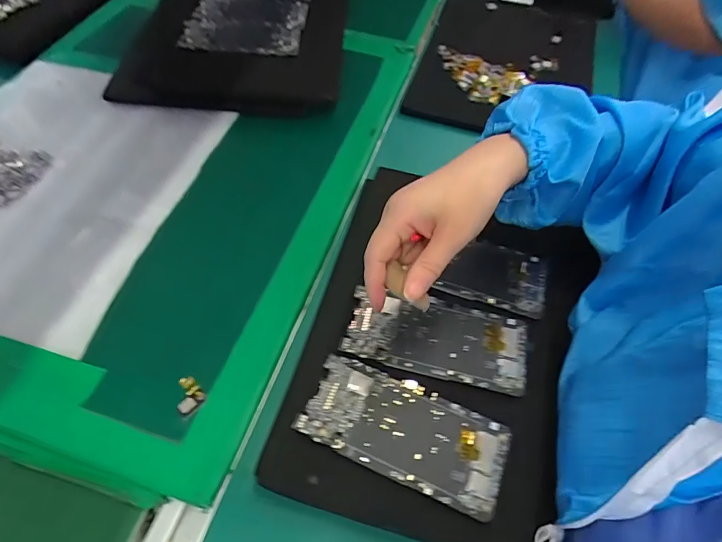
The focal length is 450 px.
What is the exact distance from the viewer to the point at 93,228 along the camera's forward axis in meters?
0.46

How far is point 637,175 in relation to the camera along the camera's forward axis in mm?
358

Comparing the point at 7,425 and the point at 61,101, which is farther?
the point at 61,101

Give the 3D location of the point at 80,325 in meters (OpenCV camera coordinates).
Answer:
(-0.250, 0.049, 0.403)

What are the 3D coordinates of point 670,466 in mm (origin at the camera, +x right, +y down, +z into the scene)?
(147, 93, 215)

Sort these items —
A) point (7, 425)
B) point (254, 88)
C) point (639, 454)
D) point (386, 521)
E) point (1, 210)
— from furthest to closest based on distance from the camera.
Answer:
point (254, 88)
point (1, 210)
point (7, 425)
point (386, 521)
point (639, 454)

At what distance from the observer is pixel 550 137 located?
319mm

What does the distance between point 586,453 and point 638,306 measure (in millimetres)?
108

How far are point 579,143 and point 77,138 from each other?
54.2cm

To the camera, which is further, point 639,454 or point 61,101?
point 61,101

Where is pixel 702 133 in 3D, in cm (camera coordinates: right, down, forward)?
(24.3, -9.8, 32.2)

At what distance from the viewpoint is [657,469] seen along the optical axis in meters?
0.22

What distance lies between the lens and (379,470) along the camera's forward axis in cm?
33.9

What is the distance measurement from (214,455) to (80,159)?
378 millimetres

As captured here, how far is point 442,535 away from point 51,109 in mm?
640

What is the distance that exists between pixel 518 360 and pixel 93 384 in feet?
1.20

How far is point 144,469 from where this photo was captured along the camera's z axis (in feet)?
1.15

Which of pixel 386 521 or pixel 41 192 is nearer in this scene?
pixel 386 521

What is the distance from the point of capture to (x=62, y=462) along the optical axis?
0.36m

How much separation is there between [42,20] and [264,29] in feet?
1.15

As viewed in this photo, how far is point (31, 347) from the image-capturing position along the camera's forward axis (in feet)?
1.29

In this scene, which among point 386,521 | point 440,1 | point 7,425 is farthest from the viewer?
point 440,1

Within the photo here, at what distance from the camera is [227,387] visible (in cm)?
39.3
